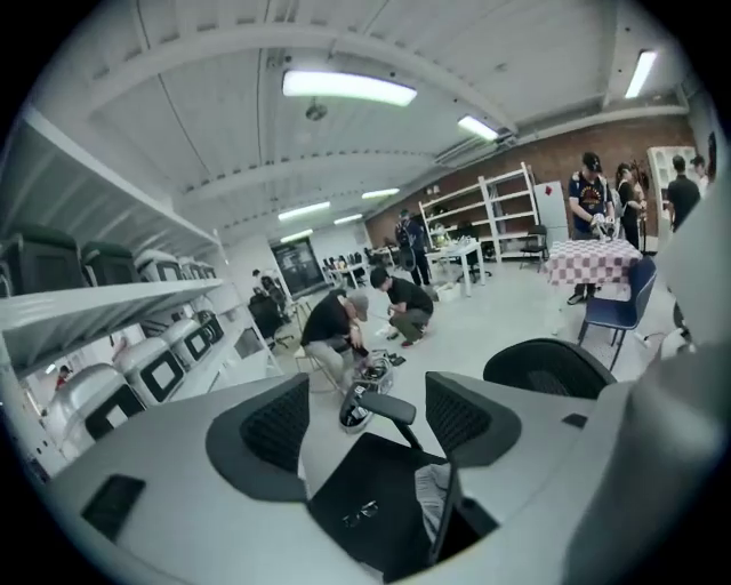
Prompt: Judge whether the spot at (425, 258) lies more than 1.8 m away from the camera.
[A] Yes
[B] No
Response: [A] Yes

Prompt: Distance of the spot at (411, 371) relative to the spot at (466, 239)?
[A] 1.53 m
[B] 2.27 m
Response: [B] 2.27 m

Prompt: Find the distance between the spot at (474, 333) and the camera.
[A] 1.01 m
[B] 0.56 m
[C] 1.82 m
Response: [C] 1.82 m

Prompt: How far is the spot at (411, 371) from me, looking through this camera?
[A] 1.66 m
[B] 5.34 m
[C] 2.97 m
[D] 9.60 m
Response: [A] 1.66 m

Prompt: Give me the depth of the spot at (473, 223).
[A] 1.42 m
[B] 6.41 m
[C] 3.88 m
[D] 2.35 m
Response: [C] 3.88 m

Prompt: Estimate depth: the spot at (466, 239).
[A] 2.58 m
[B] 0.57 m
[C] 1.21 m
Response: [A] 2.58 m

